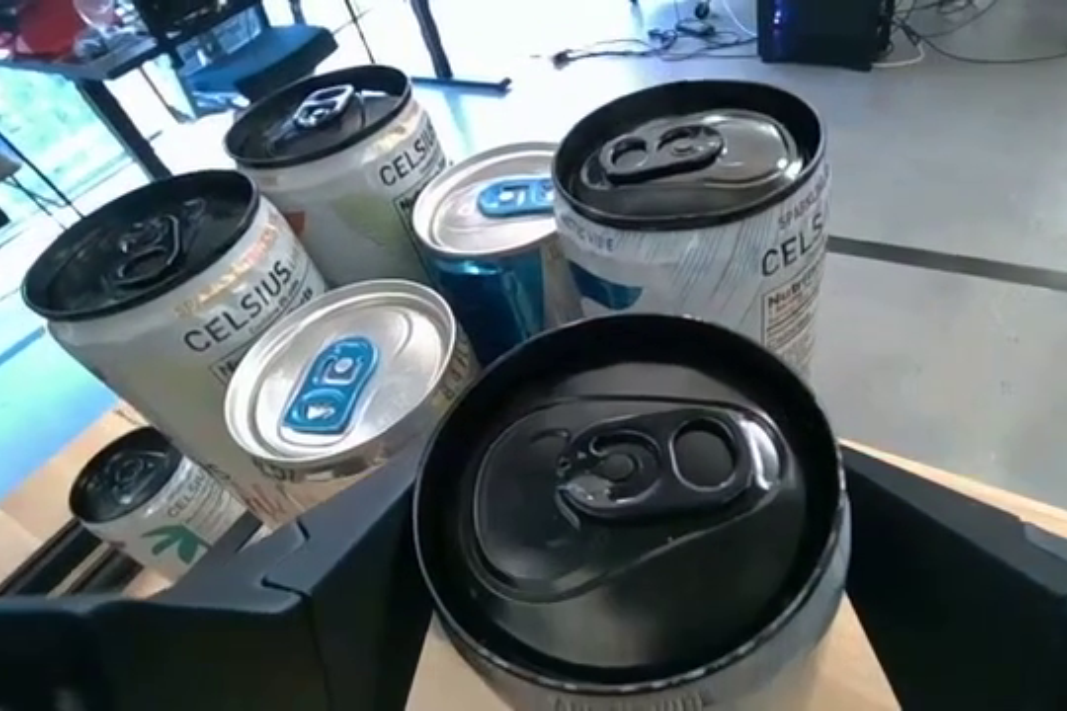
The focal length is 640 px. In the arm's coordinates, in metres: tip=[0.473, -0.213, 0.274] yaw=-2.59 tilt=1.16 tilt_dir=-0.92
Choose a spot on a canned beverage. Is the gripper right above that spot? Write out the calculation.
Canned beverage: pixel (692, 174)
Where the gripper would land: (651, 463)
Offset right in the picture ~ 0.015 m
Offset up in the picture ~ 0.046 m
Picture right, in the arm's axes = (cos(yaw), sin(yaw)) = (cos(-2.59), sin(-2.59)) = (-0.852, -0.524)
Picture up, in the arm's axes = (-sin(yaw), cos(yaw)) = (0.524, -0.852)
Move = offset right * picture right + offset up * picture up = 0.015 * (-0.852, -0.524) + 0.046 * (0.524, -0.852) = (0.011, -0.047) m
Target = tip + move = (0.473, -0.213) + (0.011, -0.047) = (0.484, -0.260) m
Distance to move = sqrt(0.011**2 + (-0.047)**2) = 0.048 m
Lined up (within 0.02 m)? 0.048 >= 0.02, so no
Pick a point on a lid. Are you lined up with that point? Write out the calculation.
Lid: pixel (157, 236)
Where the gripper would land: (651, 463)
Offset right in the picture ~ -0.108 m
Offset up in the picture ~ 0.059 m
Picture right, in the arm's axes = (cos(yaw), sin(yaw)) = (cos(-2.59), sin(-2.59)) = (-0.852, -0.524)
Picture up, in the arm's axes = (-sin(yaw), cos(yaw)) = (0.524, -0.852)
Move = offset right * picture right + offset up * picture up = -0.108 * (-0.852, -0.524) + 0.059 * (0.524, -0.852) = (0.123, 0.006) m
Target = tip + move = (0.473, -0.213) + (0.123, 0.006) = (0.596, -0.207) m
Distance to move = sqrt(0.123**2 + 0.006**2) = 0.123 m
Lined up (within 0.02 m)? 0.123 >= 0.02, so no
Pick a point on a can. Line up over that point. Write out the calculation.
Can: pixel (166, 279)
Where the gripper would land: (651, 463)
Offset right in the picture ~ -0.098 m
Offset up in the picture ~ 0.044 m
Picture right, in the arm's axes = (cos(yaw), sin(yaw)) = (cos(-2.59), sin(-2.59)) = (-0.852, -0.524)
Picture up, in the arm's axes = (-sin(yaw), cos(yaw)) = (0.524, -0.852)
Move = offset right * picture right + offset up * picture up = -0.098 * (-0.852, -0.524) + 0.044 * (0.524, -0.852) = (0.107, 0.014) m
Target = tip + move = (0.473, -0.213) + (0.107, 0.014) = (0.580, -0.199) m
Distance to move = sqrt(0.107**2 + 0.014**2) = 0.108 m
Already lined up (within 0.02 m)? 0.108 >= 0.02, so no
